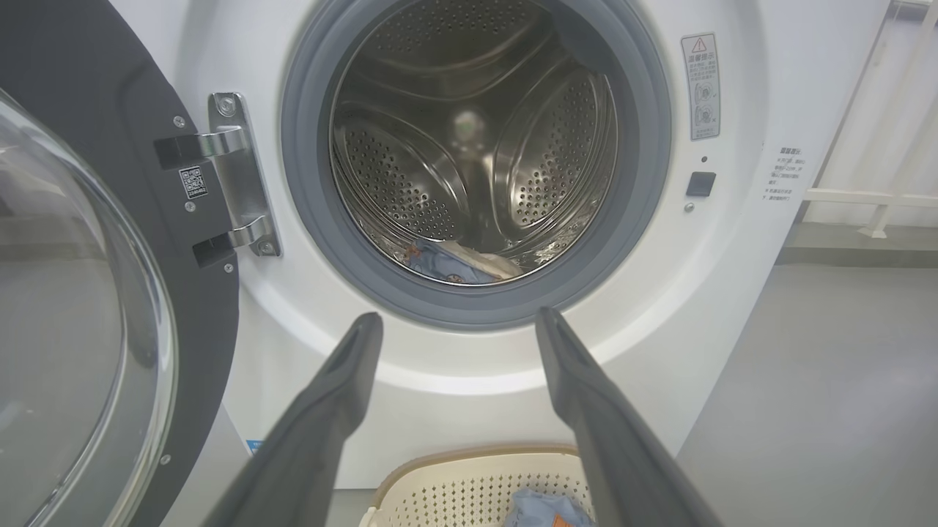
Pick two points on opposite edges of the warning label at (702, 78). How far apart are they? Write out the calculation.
Physical size ≈ 8.1 cm
Endpoints: (698, 35), (708, 138)
Apparent size = √((708 - 698)² + (138 - 35)²) = 103 px
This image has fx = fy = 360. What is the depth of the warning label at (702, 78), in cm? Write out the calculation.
Distance = focal length × physical size / apparent size = 360 × 8.1 / 103 = 28.3 cm
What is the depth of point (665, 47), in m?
0.269
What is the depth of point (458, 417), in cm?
43.8
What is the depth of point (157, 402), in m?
0.179
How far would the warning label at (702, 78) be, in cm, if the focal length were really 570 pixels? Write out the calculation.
Distance = focal length × physical size / apparent size = 570 × 8.1 / 103 = 44.8 cm
